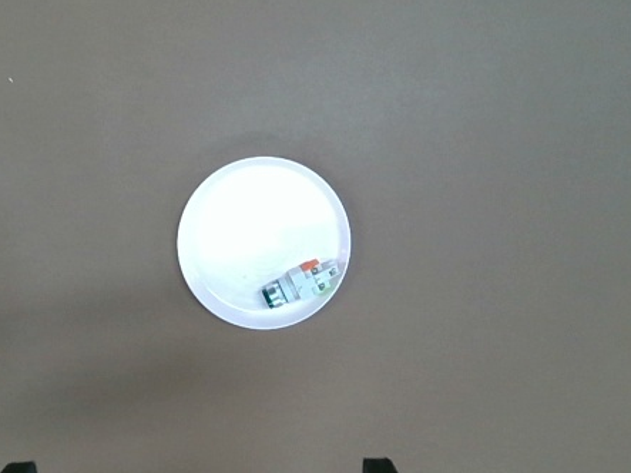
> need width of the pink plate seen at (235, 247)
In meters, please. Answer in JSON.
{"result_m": 0.186}
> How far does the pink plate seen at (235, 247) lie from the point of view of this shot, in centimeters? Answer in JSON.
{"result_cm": 60.2}
